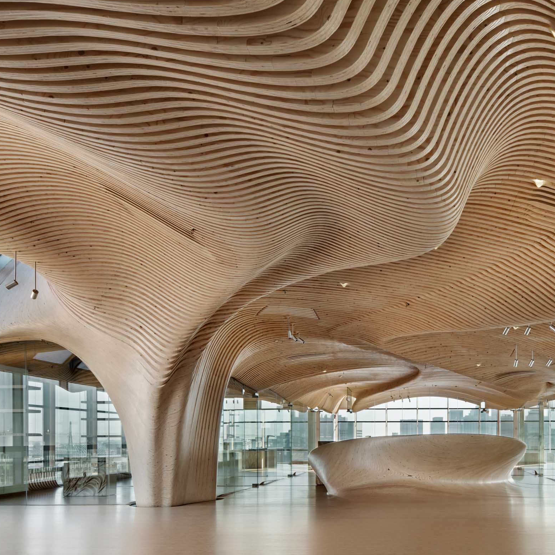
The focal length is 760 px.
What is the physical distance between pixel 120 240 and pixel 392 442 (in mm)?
11848

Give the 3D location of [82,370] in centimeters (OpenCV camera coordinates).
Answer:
(-439, 209, 1725)

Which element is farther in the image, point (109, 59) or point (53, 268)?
point (53, 268)

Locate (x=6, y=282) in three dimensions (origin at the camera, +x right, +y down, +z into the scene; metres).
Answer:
(-5.64, 0.10, 15.93)

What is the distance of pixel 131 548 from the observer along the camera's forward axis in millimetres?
8583

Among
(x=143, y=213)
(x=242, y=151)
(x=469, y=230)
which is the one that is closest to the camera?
(x=242, y=151)

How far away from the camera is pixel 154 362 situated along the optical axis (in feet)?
43.2

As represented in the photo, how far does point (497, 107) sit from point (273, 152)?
1978mm

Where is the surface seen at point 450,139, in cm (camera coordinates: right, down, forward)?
(141, -112, 618)

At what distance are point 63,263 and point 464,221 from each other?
19.4 feet

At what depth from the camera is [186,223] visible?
348 inches

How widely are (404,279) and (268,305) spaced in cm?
354

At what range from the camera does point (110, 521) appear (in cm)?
1168

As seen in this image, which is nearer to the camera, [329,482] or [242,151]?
[242,151]

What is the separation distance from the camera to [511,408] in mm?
42956

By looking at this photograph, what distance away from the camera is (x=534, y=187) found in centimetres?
965

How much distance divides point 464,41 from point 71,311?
984cm

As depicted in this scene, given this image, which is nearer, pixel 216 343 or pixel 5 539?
pixel 5 539

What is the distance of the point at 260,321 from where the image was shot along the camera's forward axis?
17327mm

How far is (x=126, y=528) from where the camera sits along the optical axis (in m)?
10.7

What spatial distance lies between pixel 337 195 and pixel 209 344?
311 inches

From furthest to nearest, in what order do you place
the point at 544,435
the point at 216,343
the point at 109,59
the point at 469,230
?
1. the point at 544,435
2. the point at 216,343
3. the point at 469,230
4. the point at 109,59

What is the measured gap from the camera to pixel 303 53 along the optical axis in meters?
5.11
